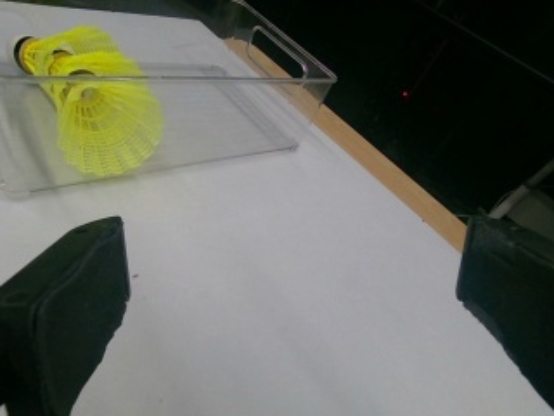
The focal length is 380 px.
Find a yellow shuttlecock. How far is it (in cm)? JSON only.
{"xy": [108, 110], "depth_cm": 21.0}
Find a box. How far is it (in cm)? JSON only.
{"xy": [238, 84], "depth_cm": 25.1}
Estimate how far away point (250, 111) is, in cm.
28.3
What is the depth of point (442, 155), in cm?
144.4
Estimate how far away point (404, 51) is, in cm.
131.5
